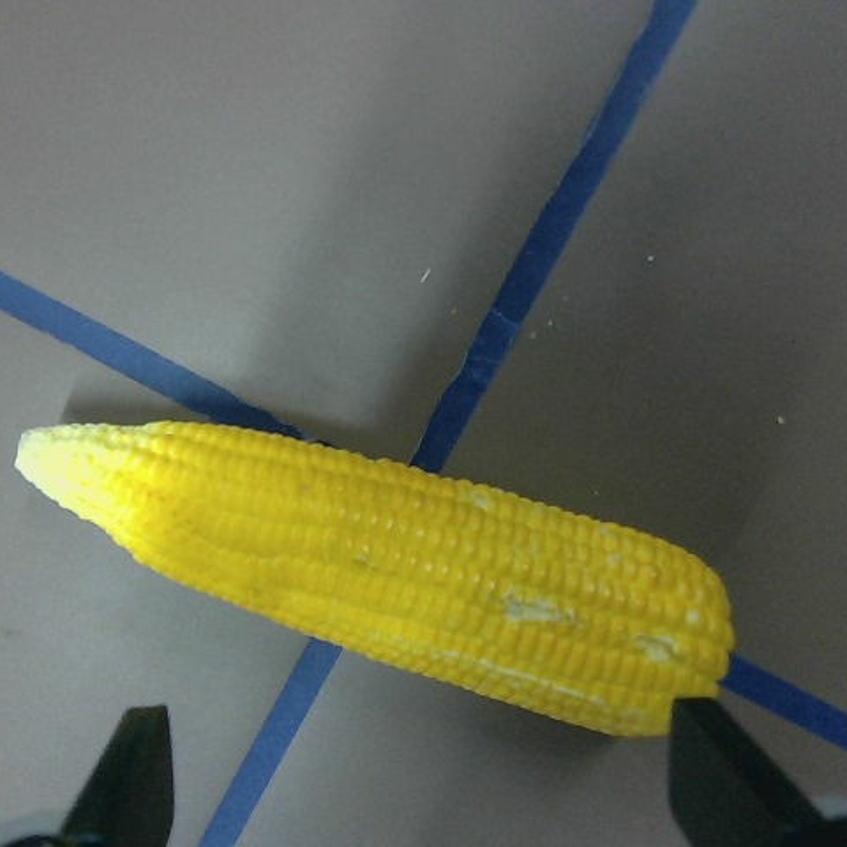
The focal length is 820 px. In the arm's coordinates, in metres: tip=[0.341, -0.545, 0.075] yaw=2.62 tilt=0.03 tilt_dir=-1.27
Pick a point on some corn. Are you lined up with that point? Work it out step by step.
Corn: pixel (382, 563)
Spot straight below the gripper: (407, 655)
Offset right in the picture: about -0.005 m
Offset up in the picture: about 0.023 m
Picture right, in the arm's axes = (cos(yaw), sin(yaw)) = (cos(2.62), sin(2.62)) = (-0.867, 0.498)
Picture up, in the arm's axes = (-sin(yaw), cos(yaw)) = (-0.498, -0.867)
Move = offset right * picture right + offset up * picture up = -0.005 * (-0.867, 0.498) + 0.023 * (-0.498, -0.867) = (-0.007, -0.022) m
Target = tip + move = (0.341, -0.545) + (-0.007, -0.022) = (0.334, -0.567) m
Length of the move = sqrt((-0.007)^2 + (-0.022)^2) = 0.023 m
Lined up (within 0.02 m)? 0.023 >= 0.02, so no
